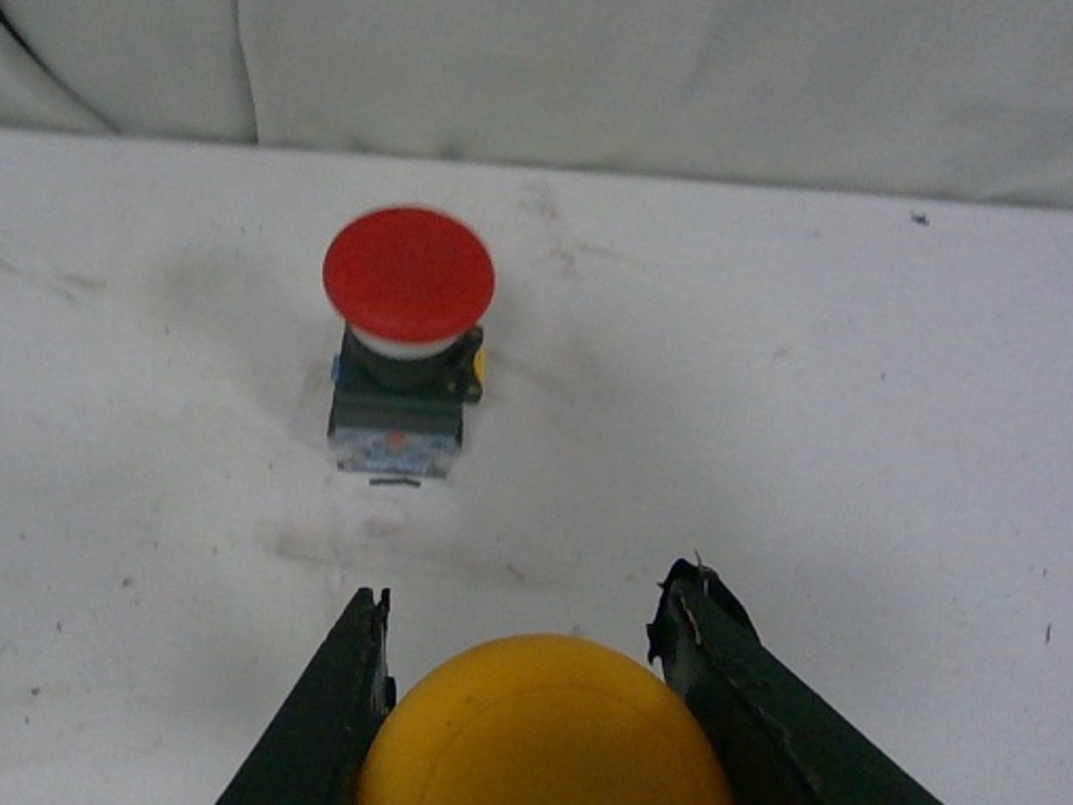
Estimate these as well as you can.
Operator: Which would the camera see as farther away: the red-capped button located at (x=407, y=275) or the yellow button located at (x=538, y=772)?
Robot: the red-capped button
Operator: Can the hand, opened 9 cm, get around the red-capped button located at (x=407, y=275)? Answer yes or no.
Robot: yes
